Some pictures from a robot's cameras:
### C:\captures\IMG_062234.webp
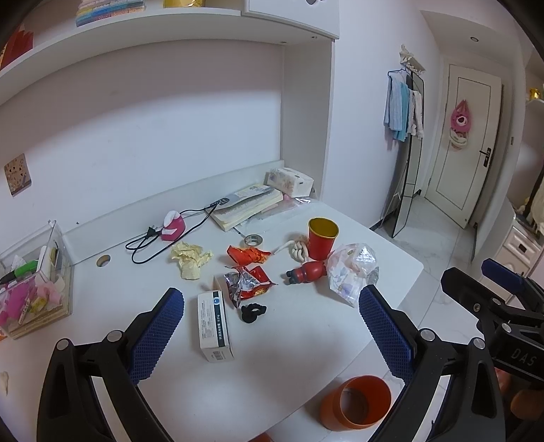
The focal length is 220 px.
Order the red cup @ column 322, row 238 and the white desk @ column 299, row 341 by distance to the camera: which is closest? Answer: Between the red cup @ column 322, row 238 and the white desk @ column 299, row 341, the one that comes first in depth is the white desk.
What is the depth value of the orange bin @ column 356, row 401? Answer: Looking through the camera, the orange bin @ column 356, row 401 is about 665 mm away.
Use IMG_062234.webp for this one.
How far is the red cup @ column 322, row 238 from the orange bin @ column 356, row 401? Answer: The orange bin @ column 356, row 401 lies at a distance from the red cup @ column 322, row 238 of about 854 mm.
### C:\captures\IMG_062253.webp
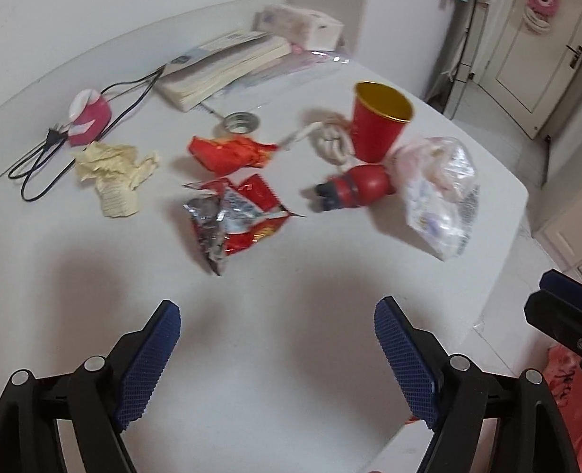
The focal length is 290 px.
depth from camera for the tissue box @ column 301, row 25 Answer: The tissue box @ column 301, row 25 sits 394 mm from the camera.
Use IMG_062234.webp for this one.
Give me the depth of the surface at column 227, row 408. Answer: Measured from the camera, the surface at column 227, row 408 is 221 mm away.
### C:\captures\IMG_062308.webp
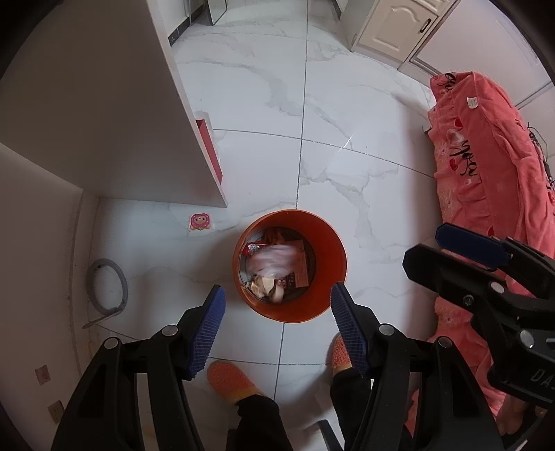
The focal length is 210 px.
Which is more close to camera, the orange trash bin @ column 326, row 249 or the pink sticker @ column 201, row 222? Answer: When the orange trash bin @ column 326, row 249 and the pink sticker @ column 201, row 222 are compared by distance to the camera, the closer is the orange trash bin.
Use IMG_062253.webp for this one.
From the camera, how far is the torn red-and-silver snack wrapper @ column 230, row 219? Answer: The torn red-and-silver snack wrapper @ column 230, row 219 lies at roughly 239 mm from the camera.
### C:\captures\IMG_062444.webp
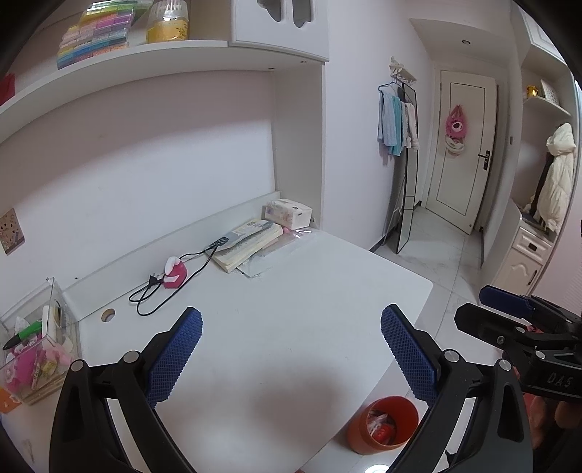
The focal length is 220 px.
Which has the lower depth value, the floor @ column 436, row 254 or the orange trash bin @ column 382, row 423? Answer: The nearer to the camera, of the floor @ column 436, row 254 and the orange trash bin @ column 382, row 423, is the orange trash bin.
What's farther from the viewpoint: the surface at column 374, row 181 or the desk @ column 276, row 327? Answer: Of the surface at column 374, row 181 and the desk @ column 276, row 327, the more remote from the camera is the surface at column 374, row 181.
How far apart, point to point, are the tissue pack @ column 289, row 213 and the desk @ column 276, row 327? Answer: The 3D distance between the tissue pack @ column 289, row 213 and the desk @ column 276, row 327 comes to 357 mm.
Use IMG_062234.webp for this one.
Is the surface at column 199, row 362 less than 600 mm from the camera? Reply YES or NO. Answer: YES
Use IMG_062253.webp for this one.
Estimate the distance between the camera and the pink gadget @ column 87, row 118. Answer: In camera coordinates, the pink gadget @ column 87, row 118 has a depth of 310 mm.
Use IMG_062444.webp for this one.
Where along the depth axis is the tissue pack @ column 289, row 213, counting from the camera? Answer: Measured from the camera, the tissue pack @ column 289, row 213 is 667 mm away.
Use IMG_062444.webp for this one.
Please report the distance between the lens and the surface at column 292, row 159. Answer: The surface at column 292, row 159 lies at roughly 677 mm from the camera.
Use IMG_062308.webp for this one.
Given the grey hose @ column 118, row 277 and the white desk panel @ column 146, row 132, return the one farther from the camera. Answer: Seen from the camera, of the grey hose @ column 118, row 277 and the white desk panel @ column 146, row 132 the further one is the grey hose.
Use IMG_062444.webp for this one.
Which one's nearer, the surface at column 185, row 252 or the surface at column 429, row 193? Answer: Between the surface at column 185, row 252 and the surface at column 429, row 193, the one closer to the camera is the surface at column 185, row 252.
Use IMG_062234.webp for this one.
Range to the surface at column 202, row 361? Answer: The distance between the camera and the surface at column 202, row 361 comes out to 286 mm.
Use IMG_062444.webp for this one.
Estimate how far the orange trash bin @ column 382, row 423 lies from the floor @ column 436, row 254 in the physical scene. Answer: The straight-line distance between the floor @ column 436, row 254 and the orange trash bin @ column 382, row 423 is 1662 mm.
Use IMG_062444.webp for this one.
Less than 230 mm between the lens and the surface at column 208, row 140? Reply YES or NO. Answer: NO
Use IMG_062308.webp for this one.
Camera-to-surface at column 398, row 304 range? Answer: The range from the camera to the surface at column 398, row 304 is 677 mm.
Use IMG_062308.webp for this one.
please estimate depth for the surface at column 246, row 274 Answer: The surface at column 246, row 274 sits 612 mm from the camera.
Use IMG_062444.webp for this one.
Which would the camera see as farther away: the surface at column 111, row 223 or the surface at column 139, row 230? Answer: Of the surface at column 111, row 223 and the surface at column 139, row 230, the camera is farther from the surface at column 139, row 230.
